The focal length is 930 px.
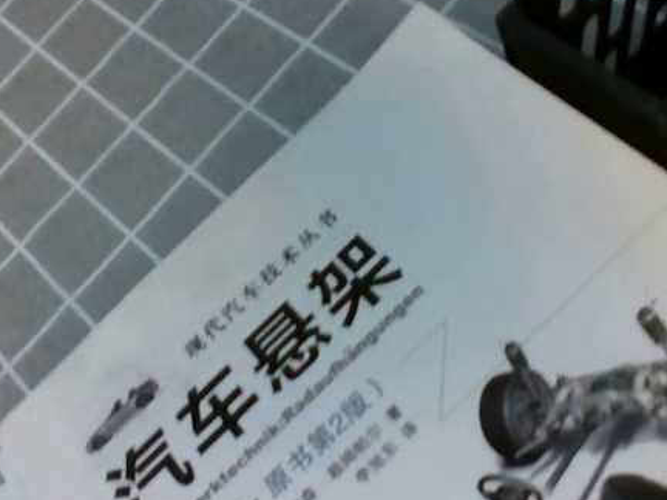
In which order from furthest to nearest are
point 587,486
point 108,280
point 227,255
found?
point 108,280, point 227,255, point 587,486

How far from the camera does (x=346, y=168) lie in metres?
0.284

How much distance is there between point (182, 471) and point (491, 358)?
0.093 metres

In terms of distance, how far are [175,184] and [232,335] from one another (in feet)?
0.496

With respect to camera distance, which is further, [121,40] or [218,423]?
[121,40]

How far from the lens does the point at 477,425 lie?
23.3 cm

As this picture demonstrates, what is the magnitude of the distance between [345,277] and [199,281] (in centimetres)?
4.9

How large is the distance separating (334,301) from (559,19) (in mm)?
114

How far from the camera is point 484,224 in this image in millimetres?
254

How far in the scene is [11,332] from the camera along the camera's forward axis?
1.319ft

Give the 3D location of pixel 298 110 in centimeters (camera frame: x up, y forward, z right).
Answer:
(6.0, 40.5, -1.5)

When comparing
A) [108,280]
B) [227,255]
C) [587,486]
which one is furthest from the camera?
[108,280]

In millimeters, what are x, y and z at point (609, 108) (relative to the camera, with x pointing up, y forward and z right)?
(38, 261, 75)

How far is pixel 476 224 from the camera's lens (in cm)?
25.6

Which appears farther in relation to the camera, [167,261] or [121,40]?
[121,40]

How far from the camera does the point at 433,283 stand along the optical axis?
0.841 ft

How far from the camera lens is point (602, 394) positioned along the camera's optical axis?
22.6cm

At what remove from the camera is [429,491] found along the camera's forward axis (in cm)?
23.0

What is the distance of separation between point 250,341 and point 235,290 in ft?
0.062

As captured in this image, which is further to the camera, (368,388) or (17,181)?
(17,181)

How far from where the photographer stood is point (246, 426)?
0.260m

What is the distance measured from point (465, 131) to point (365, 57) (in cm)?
14.6

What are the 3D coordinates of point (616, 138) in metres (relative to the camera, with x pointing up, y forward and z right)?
(0.030, 0.263, 0.077)
